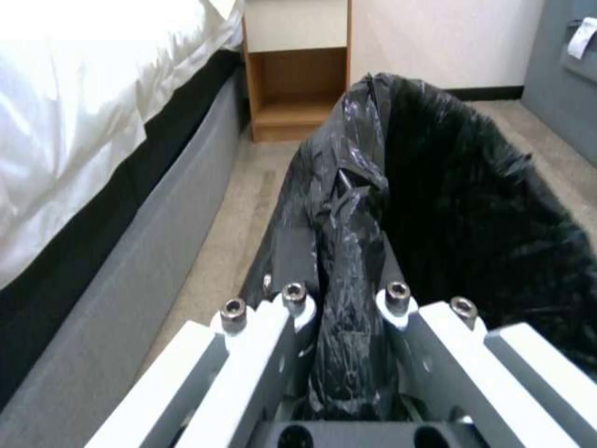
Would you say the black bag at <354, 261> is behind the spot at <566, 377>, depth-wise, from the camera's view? yes
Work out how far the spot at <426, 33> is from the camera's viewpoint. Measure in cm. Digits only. 134.7
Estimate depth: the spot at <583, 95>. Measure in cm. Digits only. 101.0
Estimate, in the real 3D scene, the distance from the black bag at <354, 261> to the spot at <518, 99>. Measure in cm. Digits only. 173.9
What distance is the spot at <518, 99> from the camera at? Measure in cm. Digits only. 141.8
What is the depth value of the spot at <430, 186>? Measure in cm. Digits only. 18.4
